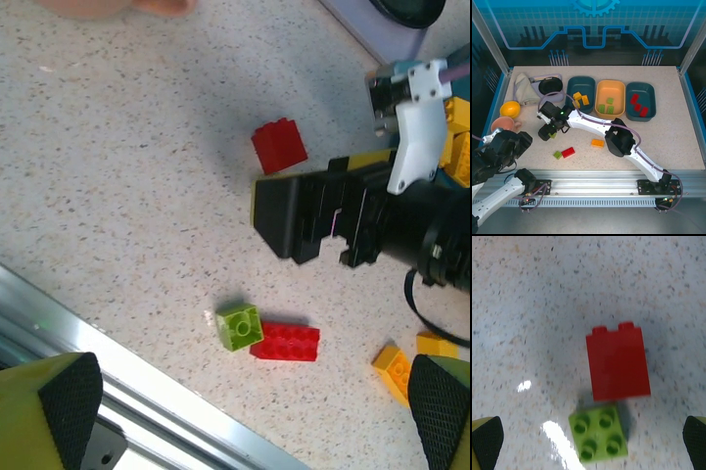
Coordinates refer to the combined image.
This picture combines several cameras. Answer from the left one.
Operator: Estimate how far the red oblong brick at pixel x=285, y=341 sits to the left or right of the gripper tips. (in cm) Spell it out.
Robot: Right: three centimetres.
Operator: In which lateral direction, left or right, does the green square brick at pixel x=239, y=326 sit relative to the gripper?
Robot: Left.
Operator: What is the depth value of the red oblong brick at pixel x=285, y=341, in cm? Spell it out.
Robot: Thirty-five centimetres.
